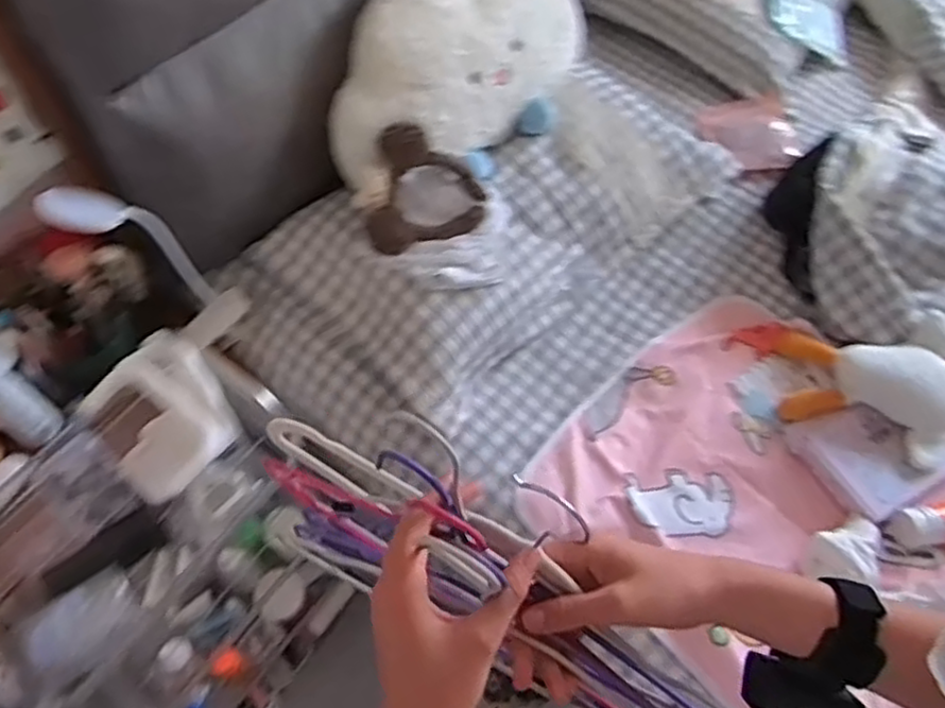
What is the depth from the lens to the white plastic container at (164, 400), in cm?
74.0
